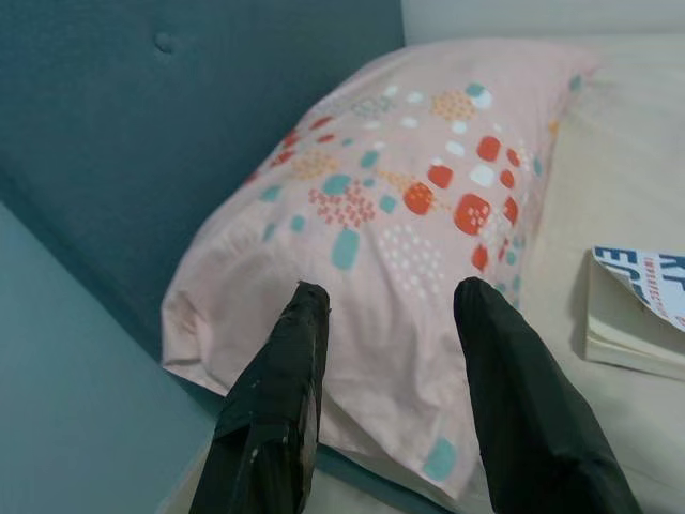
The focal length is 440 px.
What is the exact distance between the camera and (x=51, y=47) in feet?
1.284

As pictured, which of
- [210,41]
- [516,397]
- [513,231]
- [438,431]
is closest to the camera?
[516,397]

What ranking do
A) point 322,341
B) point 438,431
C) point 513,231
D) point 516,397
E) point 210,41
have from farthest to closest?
point 210,41 > point 513,231 > point 438,431 > point 322,341 > point 516,397

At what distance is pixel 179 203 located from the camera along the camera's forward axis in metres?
0.547

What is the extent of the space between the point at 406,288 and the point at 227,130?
36.5cm

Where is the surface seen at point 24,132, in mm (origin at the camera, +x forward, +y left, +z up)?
(385, 286, 109)

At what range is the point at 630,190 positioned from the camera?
1.768ft

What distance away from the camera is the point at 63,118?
1.349 feet

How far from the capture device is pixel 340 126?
1.643 ft

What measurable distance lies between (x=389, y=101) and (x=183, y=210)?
11.28 inches

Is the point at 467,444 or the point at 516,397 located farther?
the point at 467,444

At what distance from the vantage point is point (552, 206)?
0.548 m

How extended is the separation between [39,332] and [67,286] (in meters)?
0.062

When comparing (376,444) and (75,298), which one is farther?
(75,298)

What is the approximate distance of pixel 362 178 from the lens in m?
0.422

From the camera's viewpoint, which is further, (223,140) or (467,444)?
(223,140)

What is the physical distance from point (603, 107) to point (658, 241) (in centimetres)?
30.3

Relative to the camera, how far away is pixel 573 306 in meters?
0.444

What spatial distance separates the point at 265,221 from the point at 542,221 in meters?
0.333

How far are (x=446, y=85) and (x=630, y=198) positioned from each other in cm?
26.1

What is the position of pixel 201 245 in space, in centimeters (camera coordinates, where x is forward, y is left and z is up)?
(45.6, 15.2, 1.1)

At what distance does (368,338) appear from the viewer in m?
0.373

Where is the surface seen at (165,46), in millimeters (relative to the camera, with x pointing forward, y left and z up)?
(489, 204, 234)
